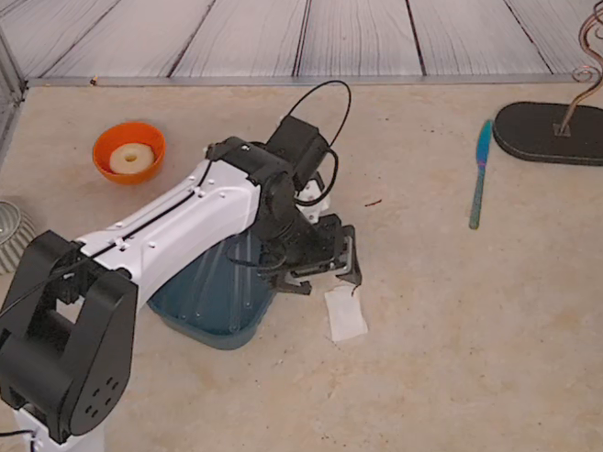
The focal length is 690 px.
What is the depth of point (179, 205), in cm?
58.5
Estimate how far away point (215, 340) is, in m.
0.902
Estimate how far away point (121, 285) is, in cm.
49.3
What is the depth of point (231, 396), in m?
0.882
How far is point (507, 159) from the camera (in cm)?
111.1
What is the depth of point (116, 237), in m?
0.538
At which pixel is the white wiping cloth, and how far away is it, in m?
(344, 314), 0.929 m
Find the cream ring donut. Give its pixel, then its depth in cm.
(126, 158), 107.7 cm
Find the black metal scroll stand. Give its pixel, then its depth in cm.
(572, 132), 113.3 cm
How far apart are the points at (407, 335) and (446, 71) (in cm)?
52.4
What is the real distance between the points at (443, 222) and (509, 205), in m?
0.109
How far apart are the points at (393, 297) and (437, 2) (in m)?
0.495
